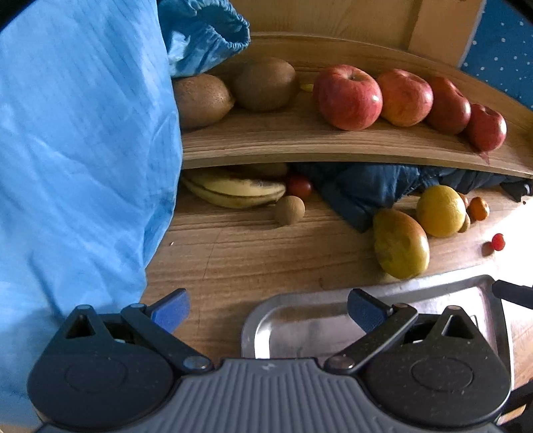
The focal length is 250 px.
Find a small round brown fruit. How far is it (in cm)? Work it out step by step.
Position in the image: (290, 210)
Edges: (274, 212), (305, 208)
Apparent size = √((305 - 274)² + (212 - 208)²) = 31 px
Actual size ≈ 2.9 cm
Distance from the camera = focal length × actual size / apparent size = 250 × 2.9 / 31 = 23.4 cm
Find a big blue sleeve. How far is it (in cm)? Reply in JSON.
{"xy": [83, 150], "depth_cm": 11.8}
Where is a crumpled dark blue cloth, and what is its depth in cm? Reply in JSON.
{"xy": [366, 190], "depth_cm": 22.8}
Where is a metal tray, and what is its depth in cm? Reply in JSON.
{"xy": [300, 320], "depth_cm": 19.2}
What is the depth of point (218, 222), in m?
0.24
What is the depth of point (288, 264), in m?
0.22
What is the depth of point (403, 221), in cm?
19.1
